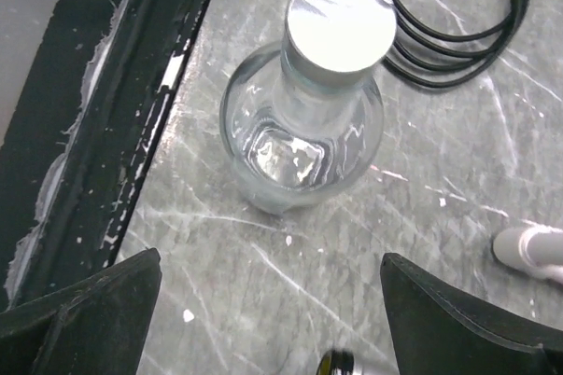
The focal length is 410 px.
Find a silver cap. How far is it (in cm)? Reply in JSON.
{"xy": [341, 24], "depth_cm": 11.8}
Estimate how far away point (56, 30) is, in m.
0.345
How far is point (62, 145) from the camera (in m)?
0.339
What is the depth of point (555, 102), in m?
0.377
